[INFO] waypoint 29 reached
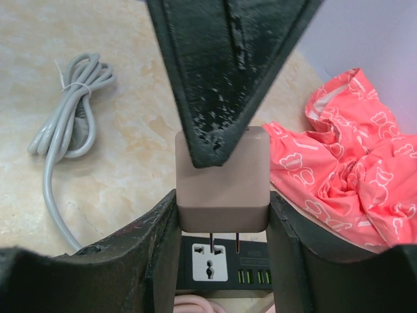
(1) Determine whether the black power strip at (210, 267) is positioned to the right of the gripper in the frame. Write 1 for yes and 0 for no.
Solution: 0
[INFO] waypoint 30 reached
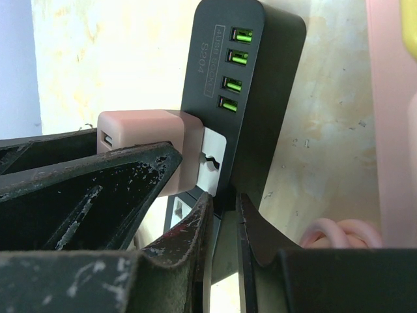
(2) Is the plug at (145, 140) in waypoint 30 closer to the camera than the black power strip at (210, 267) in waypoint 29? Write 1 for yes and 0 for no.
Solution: 1
